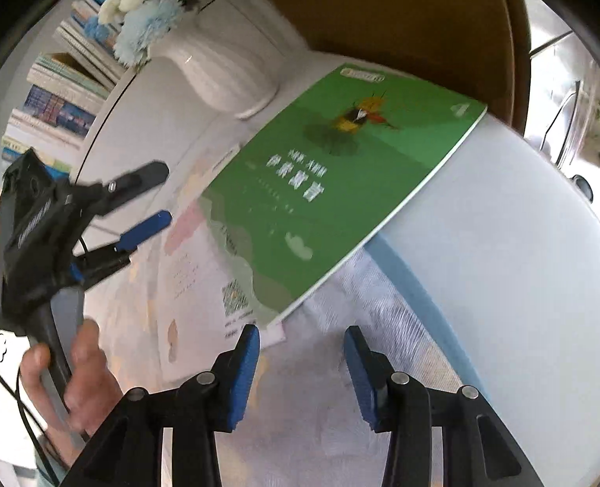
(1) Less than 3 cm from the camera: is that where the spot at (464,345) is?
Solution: nope
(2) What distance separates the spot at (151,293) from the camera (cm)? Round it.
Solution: 25 cm
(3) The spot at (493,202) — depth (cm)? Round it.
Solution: 9 cm
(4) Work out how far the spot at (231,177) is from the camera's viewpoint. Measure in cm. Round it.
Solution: 22 cm
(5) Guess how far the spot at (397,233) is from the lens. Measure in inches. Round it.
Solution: 5 in
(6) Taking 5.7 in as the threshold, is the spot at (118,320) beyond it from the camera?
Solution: yep
